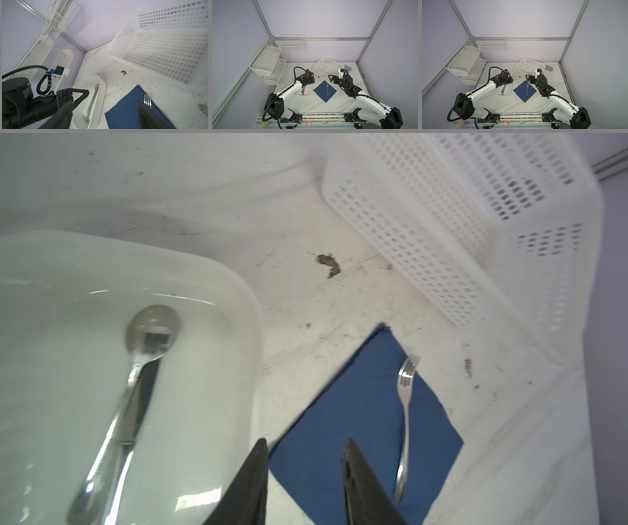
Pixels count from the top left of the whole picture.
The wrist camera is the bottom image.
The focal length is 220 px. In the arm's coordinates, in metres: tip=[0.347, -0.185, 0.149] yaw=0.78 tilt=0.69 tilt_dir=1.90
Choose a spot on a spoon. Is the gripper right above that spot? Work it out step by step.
Spoon: pixel (153, 326)
Going straight down, the gripper lands at: (261, 401)
Offset right in the picture: about -0.094 m
Offset up in the picture: about 0.065 m
Picture right, in the arm's axes = (cos(yaw), sin(yaw)) = (cos(0.78), sin(0.78)) = (0.711, 0.703)
Picture up, in the arm's axes = (-sin(yaw), cos(yaw)) = (-0.703, 0.711)
Move = offset right * picture right + offset up * picture up = -0.094 * (0.711, 0.703) + 0.065 * (-0.703, 0.711) = (-0.113, -0.020) m
Goal = tip + move = (0.347, -0.185) + (-0.113, -0.020) = (0.234, -0.205) m
Distance to move = sqrt((-0.113)^2 + (-0.020)^2) = 0.115 m
Lined up (within 0.02 m)? 0.115 >= 0.02, so no
